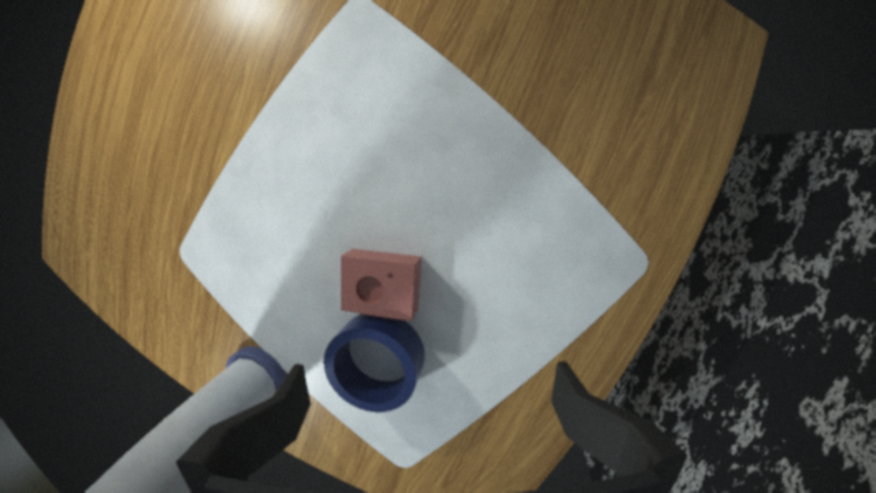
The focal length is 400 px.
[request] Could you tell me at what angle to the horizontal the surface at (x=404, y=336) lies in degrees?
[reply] 90 degrees.
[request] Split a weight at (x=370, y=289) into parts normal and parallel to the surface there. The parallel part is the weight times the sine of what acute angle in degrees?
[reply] 1 degree.
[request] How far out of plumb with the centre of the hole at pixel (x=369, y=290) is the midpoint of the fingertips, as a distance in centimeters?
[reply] 10.0 cm.
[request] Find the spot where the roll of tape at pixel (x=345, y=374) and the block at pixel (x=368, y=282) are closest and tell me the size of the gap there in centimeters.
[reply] 0.7 cm.
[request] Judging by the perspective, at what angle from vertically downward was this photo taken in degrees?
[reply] 15 degrees.
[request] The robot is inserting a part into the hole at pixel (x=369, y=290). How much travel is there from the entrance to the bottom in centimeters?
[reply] 0.9 cm.
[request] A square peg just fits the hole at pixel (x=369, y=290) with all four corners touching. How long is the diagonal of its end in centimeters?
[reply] 2.9 cm.
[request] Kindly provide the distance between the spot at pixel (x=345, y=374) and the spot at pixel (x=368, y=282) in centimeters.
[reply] 11.0 cm.
